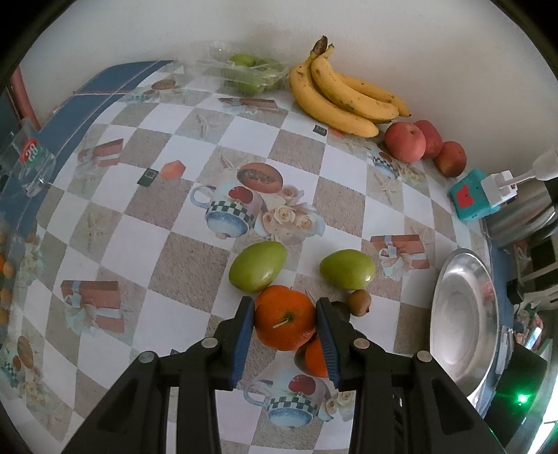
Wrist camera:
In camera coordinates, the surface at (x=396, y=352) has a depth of 7.7 inches.
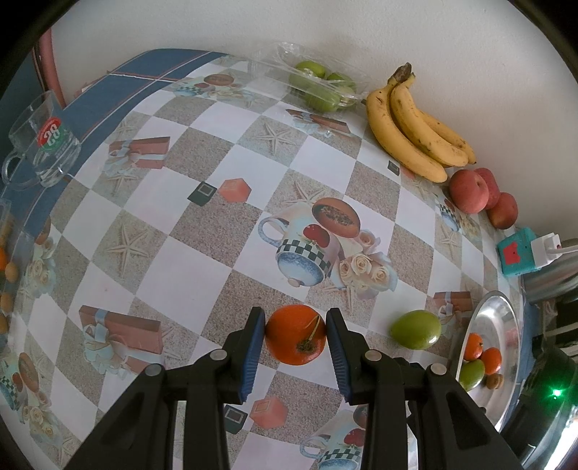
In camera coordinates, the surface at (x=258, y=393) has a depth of 5.8 inches.
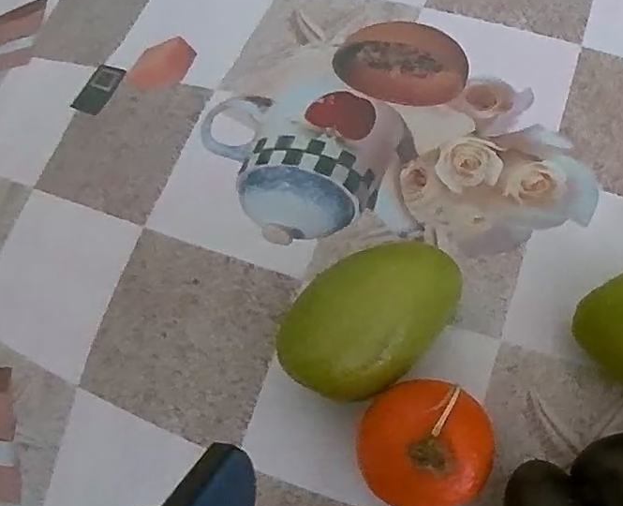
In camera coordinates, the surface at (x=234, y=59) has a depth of 8.9 inches.
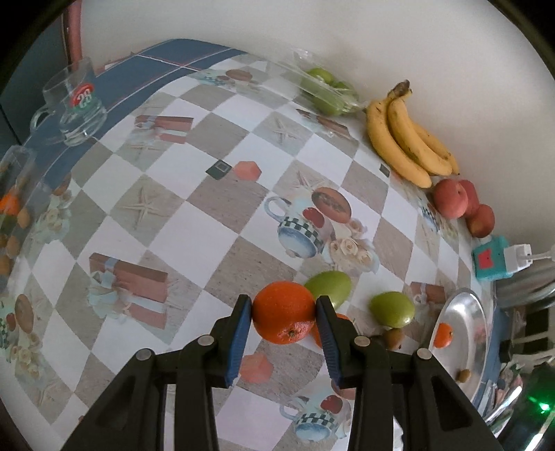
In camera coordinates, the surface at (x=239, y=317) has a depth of 3.5 inches.
